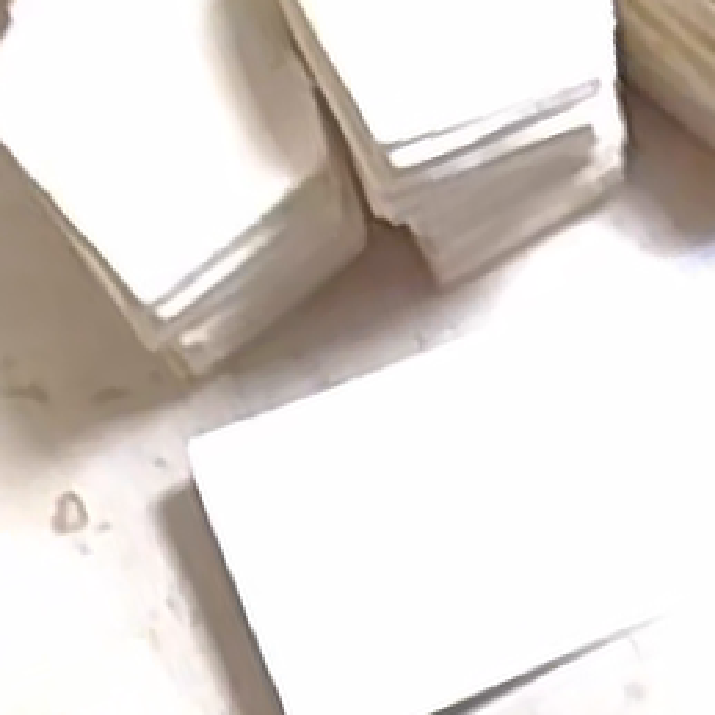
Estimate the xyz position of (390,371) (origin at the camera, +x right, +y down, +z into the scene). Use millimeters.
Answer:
(10, 4, 533)

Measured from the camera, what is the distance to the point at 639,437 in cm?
53.3

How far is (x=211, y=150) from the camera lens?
0.482 m

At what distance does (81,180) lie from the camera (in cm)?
48.3

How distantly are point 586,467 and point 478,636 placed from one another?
0.059 m

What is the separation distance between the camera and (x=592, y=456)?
532 millimetres

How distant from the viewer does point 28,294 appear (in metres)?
0.552

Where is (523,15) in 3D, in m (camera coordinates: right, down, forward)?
(0.043, -0.088, 0.455)

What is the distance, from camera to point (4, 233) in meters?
0.556

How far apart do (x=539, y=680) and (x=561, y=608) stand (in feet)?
0.070

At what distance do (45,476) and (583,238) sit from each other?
0.177 m

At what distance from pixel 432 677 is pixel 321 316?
11.3cm

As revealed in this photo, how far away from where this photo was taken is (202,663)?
20.82 inches

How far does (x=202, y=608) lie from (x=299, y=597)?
3.3 centimetres

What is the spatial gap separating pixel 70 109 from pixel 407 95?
10.0 centimetres

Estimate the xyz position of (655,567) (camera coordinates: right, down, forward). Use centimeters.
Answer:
(8.7, 6.1, 52.6)

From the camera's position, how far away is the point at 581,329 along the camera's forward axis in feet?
1.766

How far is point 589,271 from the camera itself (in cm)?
54.2
